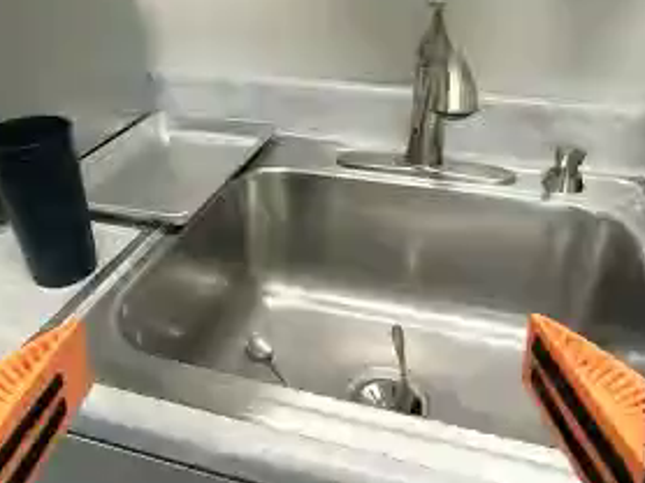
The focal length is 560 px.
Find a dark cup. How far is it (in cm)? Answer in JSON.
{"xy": [31, 149], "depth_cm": 51.4}
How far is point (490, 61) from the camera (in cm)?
84.6
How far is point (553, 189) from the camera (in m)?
0.759
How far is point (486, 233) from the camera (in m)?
0.792
